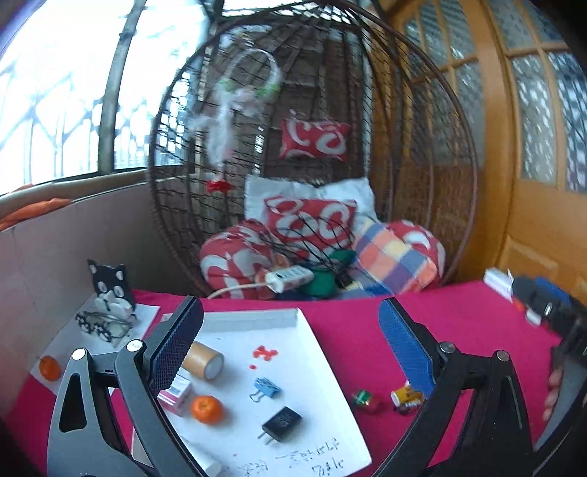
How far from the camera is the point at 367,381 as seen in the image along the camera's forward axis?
28.6 centimetres

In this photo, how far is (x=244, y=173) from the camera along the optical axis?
970mm

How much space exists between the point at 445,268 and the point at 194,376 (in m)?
0.685

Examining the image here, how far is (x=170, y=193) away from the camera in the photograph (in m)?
0.532

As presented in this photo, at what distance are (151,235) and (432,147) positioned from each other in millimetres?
1121

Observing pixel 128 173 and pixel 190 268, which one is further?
pixel 128 173

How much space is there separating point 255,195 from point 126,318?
27.36 inches

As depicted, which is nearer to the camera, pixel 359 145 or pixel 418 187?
pixel 418 187

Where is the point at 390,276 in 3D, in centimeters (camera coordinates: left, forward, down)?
(-28.1, 58.7, 10.3)

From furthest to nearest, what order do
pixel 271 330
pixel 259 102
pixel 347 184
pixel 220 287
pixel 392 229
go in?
pixel 347 184, pixel 392 229, pixel 259 102, pixel 220 287, pixel 271 330

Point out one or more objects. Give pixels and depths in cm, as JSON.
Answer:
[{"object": "magenta tablecloth", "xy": [348, 322], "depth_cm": 42.7}, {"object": "tape roll", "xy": [203, 361], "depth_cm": 25.6}, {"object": "black plug adapter", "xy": [281, 423], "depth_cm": 20.2}, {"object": "blue binder clip", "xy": [266, 389], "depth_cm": 26.3}, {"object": "white tray", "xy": [256, 319], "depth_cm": 39.1}, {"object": "pink box", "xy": [176, 394], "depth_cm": 20.7}]

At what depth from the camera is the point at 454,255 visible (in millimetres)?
561

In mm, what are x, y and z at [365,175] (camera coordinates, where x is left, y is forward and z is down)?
(-380, 1061, -328)

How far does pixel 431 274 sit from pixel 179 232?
0.664m

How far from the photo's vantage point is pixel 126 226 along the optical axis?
1.814 ft

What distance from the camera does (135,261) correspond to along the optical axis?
23.81 inches

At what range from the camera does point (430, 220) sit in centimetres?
72.9

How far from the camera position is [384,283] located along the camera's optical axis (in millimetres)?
590
